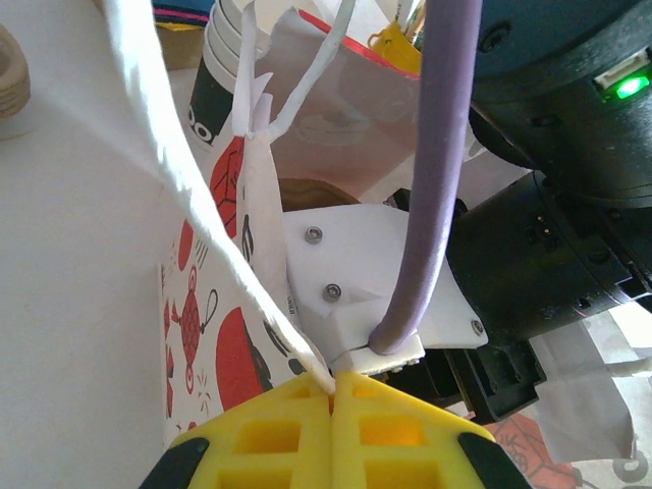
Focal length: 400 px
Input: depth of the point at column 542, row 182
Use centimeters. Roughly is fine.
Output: Roughly 14 centimeters from the viewpoint.
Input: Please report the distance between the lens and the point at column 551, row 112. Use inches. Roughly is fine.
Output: Somewhere near 3 inches.
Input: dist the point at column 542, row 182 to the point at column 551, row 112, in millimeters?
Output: roughly 70 millimeters
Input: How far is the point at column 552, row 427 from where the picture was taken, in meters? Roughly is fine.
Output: Roughly 0.17 meters.
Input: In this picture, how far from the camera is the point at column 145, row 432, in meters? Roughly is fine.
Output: 0.28 meters or so.
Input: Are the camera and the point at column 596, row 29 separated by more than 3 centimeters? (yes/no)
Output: Yes.
